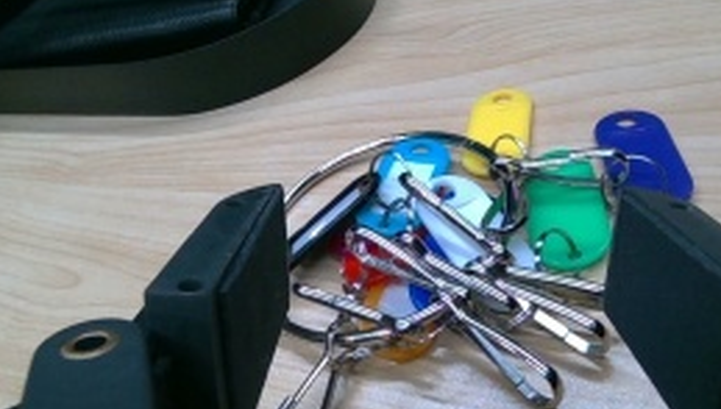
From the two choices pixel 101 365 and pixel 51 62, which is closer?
pixel 101 365

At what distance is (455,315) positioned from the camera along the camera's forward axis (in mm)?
145

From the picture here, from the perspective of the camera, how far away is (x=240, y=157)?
0.246 metres

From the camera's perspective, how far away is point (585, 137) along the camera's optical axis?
7.61 inches

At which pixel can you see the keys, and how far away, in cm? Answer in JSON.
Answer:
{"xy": [466, 251], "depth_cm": 15.8}

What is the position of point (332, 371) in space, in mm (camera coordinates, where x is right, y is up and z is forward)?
(-7, -42, 154)

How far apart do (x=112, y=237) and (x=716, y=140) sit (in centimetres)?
21.0

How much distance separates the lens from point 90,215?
0.816 feet

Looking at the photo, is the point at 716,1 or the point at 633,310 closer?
the point at 633,310

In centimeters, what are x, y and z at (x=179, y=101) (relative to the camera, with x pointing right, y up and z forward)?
(-8.1, 4.7, 28.0)

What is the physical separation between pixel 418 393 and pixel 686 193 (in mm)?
91

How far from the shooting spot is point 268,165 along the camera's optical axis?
0.775 ft

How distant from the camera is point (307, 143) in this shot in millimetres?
238

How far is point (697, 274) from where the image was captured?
0.246 ft

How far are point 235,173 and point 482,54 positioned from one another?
0.363ft

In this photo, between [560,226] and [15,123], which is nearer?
[560,226]

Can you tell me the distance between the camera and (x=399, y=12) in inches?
11.58

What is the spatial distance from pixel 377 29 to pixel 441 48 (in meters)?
0.043
